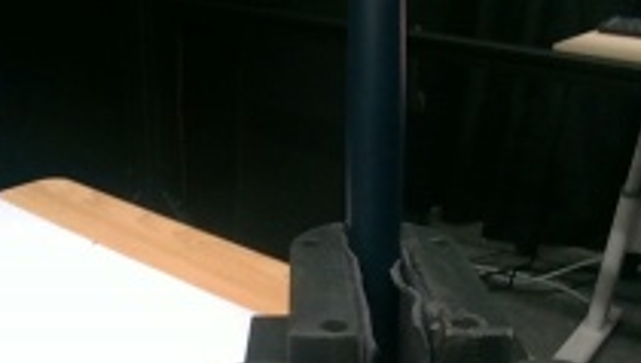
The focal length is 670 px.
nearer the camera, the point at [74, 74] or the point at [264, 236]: point at [74, 74]
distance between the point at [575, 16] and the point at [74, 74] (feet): 4.2
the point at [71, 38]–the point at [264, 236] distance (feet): 2.2
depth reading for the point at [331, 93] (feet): 5.3
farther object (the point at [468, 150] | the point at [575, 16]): point at [468, 150]
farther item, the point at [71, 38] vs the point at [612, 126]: point at [612, 126]
